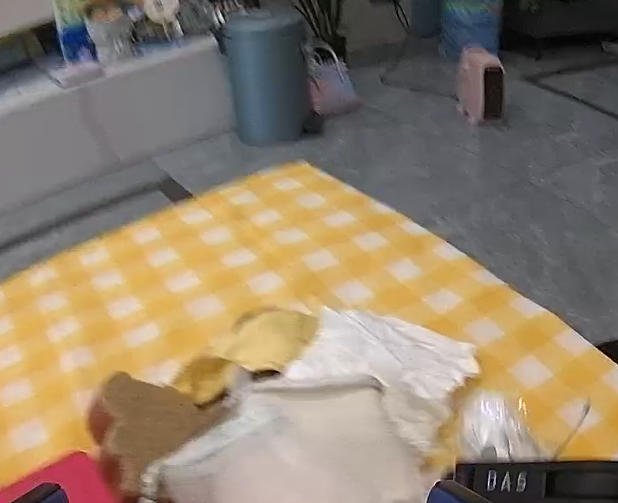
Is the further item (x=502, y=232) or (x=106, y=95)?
(x=106, y=95)

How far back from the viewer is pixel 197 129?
1.896 m

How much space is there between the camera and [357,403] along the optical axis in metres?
0.353

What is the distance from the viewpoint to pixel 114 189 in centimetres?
167.6

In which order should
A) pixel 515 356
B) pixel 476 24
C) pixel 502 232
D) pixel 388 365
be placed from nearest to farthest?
1. pixel 388 365
2. pixel 515 356
3. pixel 502 232
4. pixel 476 24

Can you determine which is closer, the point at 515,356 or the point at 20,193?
the point at 515,356

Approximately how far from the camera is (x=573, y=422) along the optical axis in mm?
402

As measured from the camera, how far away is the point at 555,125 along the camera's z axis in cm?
194.1

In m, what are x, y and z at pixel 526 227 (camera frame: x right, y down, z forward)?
(0.539, -0.072, 1.399)

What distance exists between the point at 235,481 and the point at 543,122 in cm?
195.5

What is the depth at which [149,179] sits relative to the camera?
1.709 m

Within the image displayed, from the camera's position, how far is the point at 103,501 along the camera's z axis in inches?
9.24

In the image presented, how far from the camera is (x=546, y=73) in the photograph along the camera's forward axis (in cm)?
244.9

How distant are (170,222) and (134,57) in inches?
51.08

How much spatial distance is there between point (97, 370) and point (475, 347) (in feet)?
1.039

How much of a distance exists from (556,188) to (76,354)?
1.428 m

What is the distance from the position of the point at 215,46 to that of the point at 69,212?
70.2 centimetres

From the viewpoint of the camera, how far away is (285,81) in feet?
5.760

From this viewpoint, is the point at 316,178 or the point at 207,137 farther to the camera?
the point at 207,137

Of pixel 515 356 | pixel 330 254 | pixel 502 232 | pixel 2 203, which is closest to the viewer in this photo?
pixel 515 356

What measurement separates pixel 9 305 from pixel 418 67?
7.314 feet

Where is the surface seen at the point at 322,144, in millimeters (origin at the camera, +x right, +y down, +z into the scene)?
(45, -333, 1826)

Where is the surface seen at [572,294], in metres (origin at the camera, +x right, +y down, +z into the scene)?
(0.567, 0.073, 1.180)
